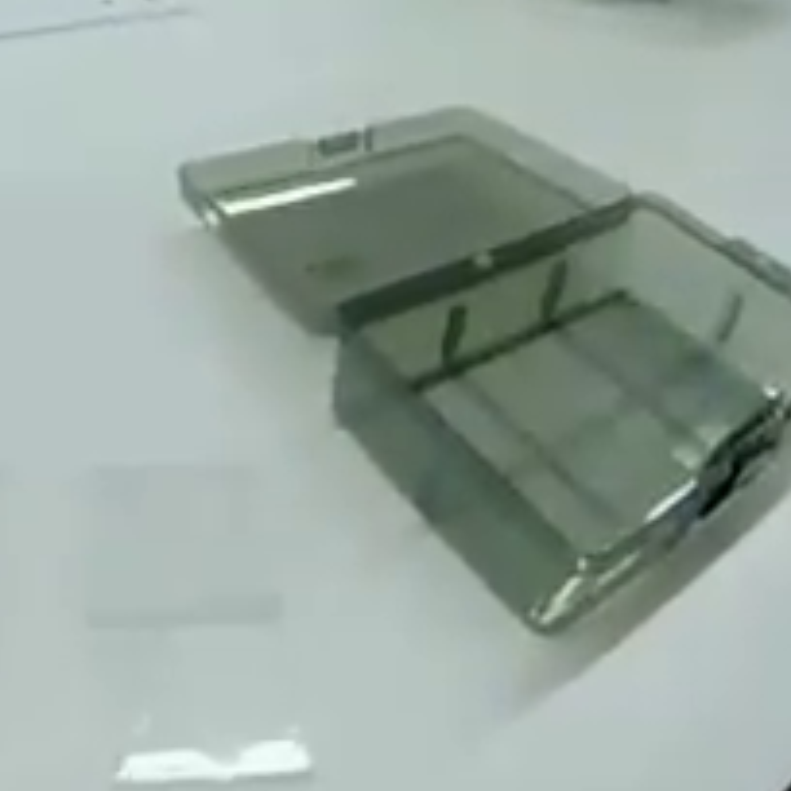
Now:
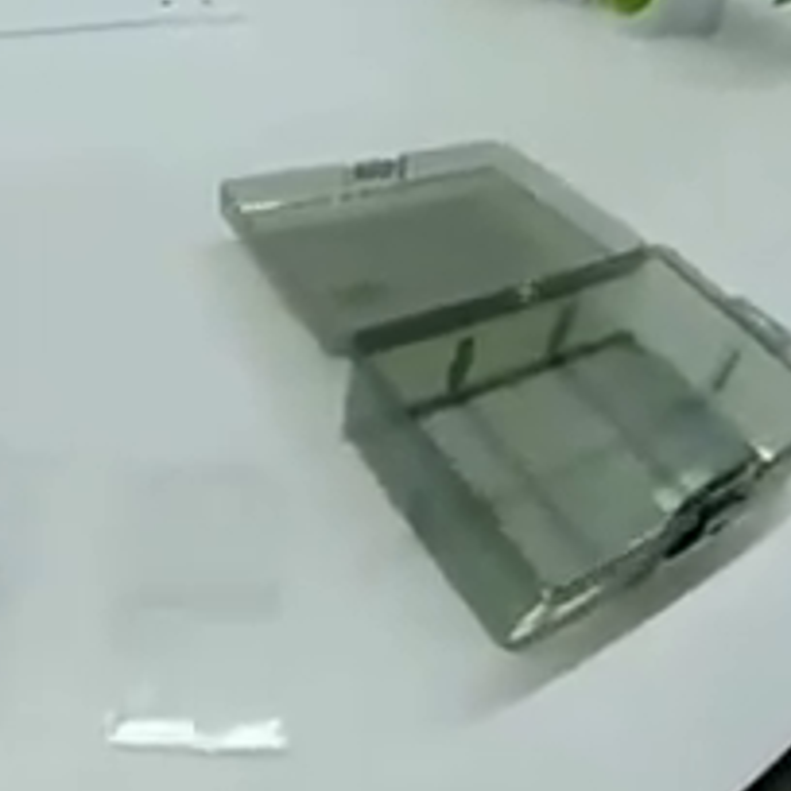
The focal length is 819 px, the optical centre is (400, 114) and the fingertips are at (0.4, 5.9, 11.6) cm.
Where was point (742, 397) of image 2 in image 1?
[750, 345]
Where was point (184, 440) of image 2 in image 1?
[163, 439]
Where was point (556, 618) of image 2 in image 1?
[593, 591]
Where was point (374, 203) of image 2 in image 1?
[342, 177]
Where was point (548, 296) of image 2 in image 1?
[534, 257]
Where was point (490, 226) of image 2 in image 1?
[466, 193]
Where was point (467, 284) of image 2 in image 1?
[446, 250]
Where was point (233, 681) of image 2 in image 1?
[241, 699]
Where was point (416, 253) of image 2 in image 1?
[392, 224]
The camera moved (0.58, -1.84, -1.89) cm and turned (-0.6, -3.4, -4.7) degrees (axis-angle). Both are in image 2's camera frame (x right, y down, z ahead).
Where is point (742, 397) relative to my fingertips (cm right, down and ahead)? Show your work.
In image 1: (750, 345)
Lens distortion: too large to triangulate
Estimated depth ≈ 30.7 cm
Right of the camera ≈ 14.3 cm
Down from the camera ≈ 11.9 cm
From the fingertips = (right, down, depth) - fingertips = (14.3, 11.9, 30.7) - (0.4, 5.9, 11.6) = (13.9, 6.0, 19.1) cm
Would closing now pinch that exact spot? no
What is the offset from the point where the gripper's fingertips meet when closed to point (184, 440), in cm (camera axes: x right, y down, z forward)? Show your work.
In image 1: (163, 439)
Lens distortion: too large to triangulate
Estimated depth ≈ 26.6 cm
Right of the camera ≈ -7.7 cm
Down from the camera ≈ 11.5 cm
From the fingertips = (right, down, depth) - fingertips = (-7.7, 11.5, 26.6) - (0.4, 5.9, 11.6) = (-8.1, 5.6, 15.0) cm
Would closing now pinch that exact spot? no
